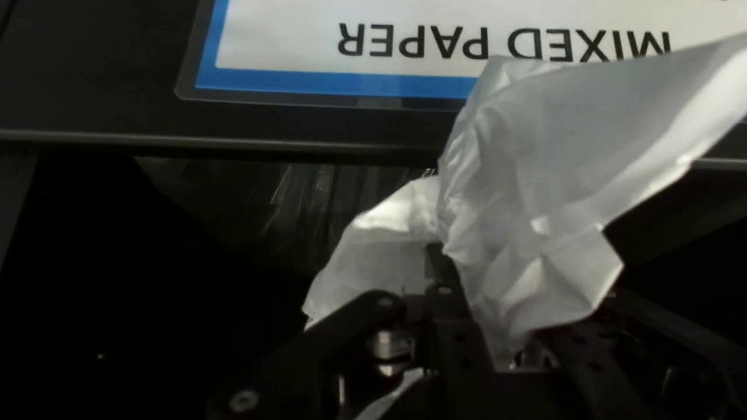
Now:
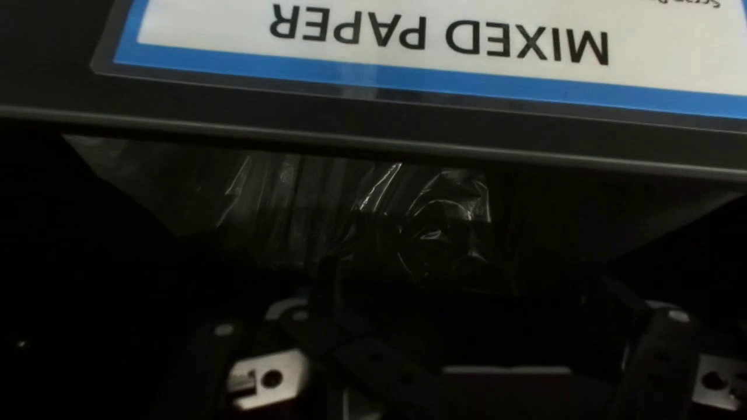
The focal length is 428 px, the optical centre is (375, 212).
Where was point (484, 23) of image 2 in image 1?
[545, 30]
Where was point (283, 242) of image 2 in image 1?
[322, 248]
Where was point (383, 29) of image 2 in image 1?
[446, 41]
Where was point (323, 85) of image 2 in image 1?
[393, 99]
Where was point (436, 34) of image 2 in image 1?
[498, 43]
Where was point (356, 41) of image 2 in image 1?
[421, 54]
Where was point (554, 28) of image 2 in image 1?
[615, 31]
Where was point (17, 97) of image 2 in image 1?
[110, 124]
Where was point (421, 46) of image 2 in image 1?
[485, 56]
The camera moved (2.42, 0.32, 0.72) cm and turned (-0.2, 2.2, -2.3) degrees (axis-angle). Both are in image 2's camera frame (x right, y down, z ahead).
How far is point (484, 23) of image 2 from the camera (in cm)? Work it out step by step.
Same point in image 1: (545, 30)
Lens distortion: small
With the camera's turn undone = (545, 30) rotated by (0.2, -2.2, 2.3) degrees = (534, 37)
Shift in x = 534 - 484 = 50 px
Pixels from centre = 534 - 375 = 159 px
Depth = (focal length * move right - pixels from centre * move ahead) / shift = (428 * 2.42 - 159 * 0.72) / 50 = (1035.76 - 114.48) / 50 = 921.28 / 50 = 18.4 cm
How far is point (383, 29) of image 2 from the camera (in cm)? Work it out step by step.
Same point in image 1: (446, 41)
Lens distortion: small
With the camera's turn undone = (446, 41) rotated by (0.2, -2.2, 2.3) degrees = (436, 43)
Shift in x = 436 - 383 = 53 px
Pixels from centre = 436 - 375 = 61 px
Depth = (focal length * move right - pixels from centre * move ahead) / shift = (428 * 2.42 - 61 * 0.72) / 53 = (1035.76 - 43.92) / 53 = 991.84 / 53 = 18.7 cm
